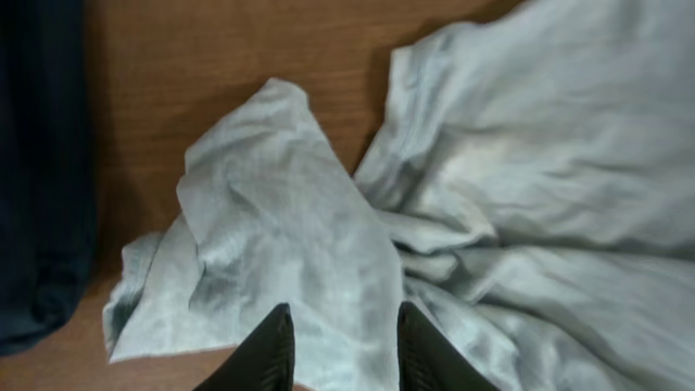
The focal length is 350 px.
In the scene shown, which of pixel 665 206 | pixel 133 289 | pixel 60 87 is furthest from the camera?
pixel 665 206

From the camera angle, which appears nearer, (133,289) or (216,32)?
(133,289)

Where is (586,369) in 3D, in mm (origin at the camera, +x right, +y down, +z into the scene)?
(129, 94, 189)

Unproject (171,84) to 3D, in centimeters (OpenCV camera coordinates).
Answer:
(-9.6, -6.0, 18.9)

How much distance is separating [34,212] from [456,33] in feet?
0.741

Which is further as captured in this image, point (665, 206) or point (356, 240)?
point (665, 206)

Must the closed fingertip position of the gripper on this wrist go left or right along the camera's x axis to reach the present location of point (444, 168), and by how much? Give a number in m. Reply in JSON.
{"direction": "right", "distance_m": 0.053}

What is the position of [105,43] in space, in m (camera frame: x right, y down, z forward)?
(-0.131, -0.082, 0.188)

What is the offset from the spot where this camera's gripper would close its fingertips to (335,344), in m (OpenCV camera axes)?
(-0.005, 0.033, 0.062)

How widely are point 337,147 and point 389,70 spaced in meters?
0.052

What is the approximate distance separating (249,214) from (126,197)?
3.30 inches

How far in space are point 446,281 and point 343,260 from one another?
0.060 meters

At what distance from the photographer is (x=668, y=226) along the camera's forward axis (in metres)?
0.196

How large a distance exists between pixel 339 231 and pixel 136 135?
12.5cm

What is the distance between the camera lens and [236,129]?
0.161 metres

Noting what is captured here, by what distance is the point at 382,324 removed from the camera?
152 mm

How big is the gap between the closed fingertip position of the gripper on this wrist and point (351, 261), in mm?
54

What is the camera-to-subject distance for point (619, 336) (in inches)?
7.56

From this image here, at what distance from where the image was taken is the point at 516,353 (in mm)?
185

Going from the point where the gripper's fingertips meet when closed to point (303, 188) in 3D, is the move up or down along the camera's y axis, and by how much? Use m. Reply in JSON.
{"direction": "up", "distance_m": 0.037}

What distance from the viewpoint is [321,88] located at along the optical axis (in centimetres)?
19.1

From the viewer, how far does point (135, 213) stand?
185mm

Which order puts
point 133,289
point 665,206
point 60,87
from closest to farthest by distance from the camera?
point 133,289 < point 60,87 < point 665,206

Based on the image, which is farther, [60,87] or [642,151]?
[642,151]

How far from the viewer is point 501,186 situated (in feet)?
0.629

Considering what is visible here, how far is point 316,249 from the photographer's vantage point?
0.149 meters

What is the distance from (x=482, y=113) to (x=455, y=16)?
0.056m
